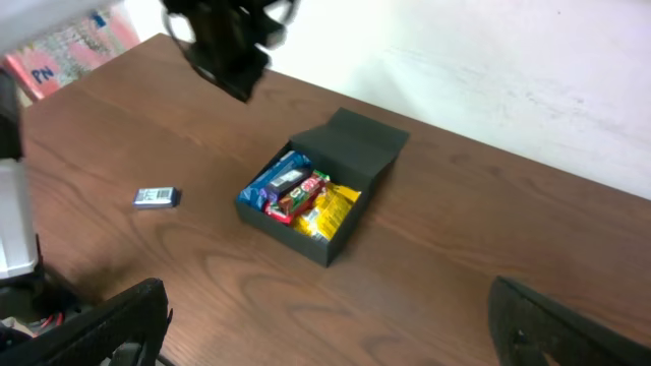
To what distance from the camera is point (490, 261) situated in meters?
0.618

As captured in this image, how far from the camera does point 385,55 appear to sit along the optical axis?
2.635 ft

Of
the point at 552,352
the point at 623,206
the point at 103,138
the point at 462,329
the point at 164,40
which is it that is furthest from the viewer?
the point at 164,40

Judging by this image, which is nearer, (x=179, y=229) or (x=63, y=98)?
(x=179, y=229)

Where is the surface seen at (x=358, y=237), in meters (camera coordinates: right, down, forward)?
(0.071, 0.110, 0.645)

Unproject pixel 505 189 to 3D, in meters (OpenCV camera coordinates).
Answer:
(0.405, 0.018, 0.727)

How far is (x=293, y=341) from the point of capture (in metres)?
0.524

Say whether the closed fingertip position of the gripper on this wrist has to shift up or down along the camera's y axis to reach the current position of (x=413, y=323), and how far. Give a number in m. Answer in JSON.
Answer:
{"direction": "down", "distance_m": 0.202}

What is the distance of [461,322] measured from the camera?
547mm

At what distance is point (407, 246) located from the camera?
0.634 meters

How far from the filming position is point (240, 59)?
40.8 cm

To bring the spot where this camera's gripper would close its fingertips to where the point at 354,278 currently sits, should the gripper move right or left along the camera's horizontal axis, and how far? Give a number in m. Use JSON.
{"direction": "right", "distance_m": 0.058}

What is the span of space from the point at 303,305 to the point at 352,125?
469 millimetres

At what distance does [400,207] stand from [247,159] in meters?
0.362

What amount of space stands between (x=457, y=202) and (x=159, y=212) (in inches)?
24.49

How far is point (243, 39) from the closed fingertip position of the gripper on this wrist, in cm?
37.8

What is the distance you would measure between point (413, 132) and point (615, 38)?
408 mm

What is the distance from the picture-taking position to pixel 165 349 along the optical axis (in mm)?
513

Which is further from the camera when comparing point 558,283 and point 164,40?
point 164,40

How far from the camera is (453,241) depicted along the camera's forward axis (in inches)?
25.31

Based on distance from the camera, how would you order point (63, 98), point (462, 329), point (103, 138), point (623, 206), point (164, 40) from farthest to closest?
point (164, 40) > point (63, 98) > point (103, 138) > point (623, 206) > point (462, 329)

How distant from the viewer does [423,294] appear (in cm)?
57.6

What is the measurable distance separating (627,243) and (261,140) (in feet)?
2.626

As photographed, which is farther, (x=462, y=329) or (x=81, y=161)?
(x=81, y=161)

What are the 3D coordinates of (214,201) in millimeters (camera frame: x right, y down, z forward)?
(-227, 43, 690)

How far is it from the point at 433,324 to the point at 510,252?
8.71 inches

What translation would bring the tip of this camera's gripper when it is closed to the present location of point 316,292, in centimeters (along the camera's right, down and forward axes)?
(-0.9, 15.9, 48.0)
